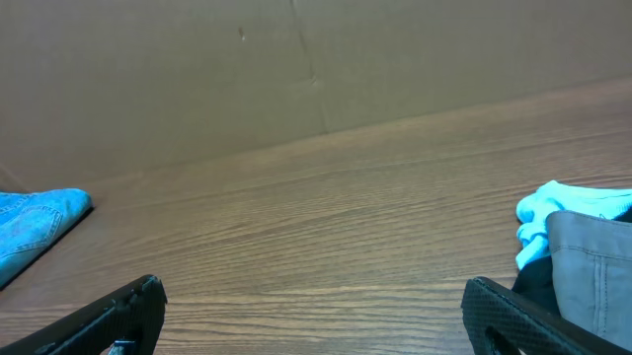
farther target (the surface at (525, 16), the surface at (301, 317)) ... The surface at (525, 16).
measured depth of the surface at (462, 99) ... 55.9 centimeters.
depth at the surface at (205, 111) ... 64.3 centimeters.
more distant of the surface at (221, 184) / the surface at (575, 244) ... The surface at (221, 184).
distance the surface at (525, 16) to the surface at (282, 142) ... 45.7 centimeters.
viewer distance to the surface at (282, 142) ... 65.7 centimeters.
